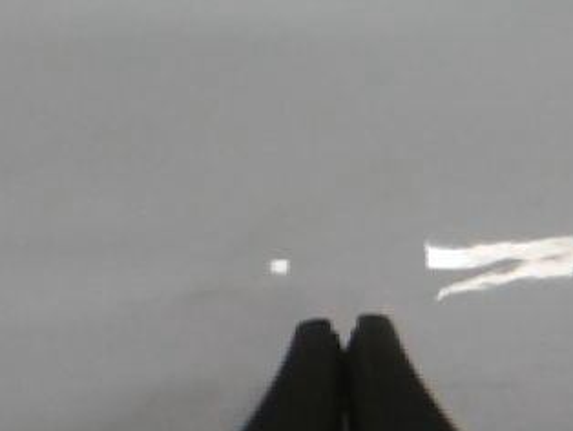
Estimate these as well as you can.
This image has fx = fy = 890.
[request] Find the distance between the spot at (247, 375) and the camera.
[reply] Around 0.151 meters.
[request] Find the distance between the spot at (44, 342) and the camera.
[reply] Around 0.154 meters.
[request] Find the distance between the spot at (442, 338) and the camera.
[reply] Around 0.148 meters.
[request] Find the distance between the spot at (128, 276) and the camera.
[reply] Around 0.152 meters.
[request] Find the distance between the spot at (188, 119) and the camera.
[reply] Around 0.150 meters.
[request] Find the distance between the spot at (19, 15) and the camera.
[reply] Around 0.152 meters.
